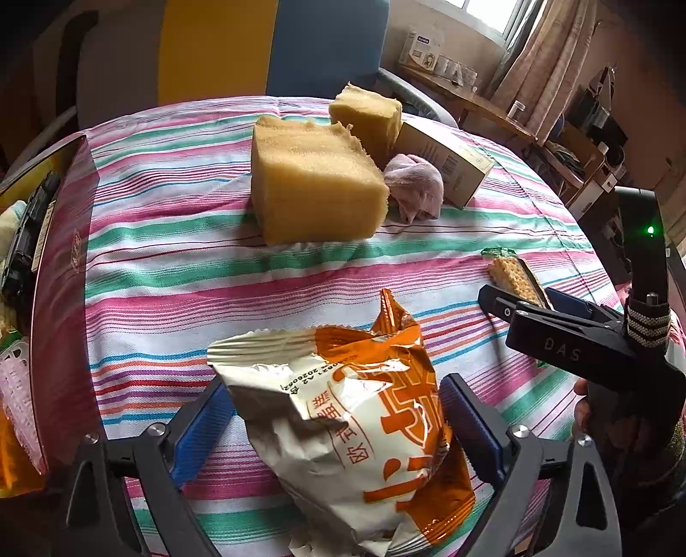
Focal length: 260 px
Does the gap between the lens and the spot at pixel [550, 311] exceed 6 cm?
Yes

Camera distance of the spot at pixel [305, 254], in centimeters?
15.8 cm

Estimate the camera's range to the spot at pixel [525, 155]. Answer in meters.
1.111 m

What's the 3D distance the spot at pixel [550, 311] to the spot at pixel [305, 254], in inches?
6.0 in

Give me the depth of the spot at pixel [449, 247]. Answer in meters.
0.188 m

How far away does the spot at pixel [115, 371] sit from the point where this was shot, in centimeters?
9.0 cm

